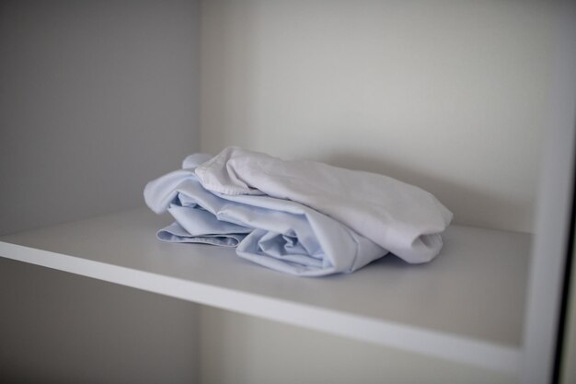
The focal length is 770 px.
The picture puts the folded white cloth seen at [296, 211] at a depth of 719mm.
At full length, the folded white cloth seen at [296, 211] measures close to 296mm.
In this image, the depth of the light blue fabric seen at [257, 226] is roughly 730mm.
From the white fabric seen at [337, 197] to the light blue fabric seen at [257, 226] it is 90mm.
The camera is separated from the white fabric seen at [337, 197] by 766mm.
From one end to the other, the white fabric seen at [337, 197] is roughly 266mm.
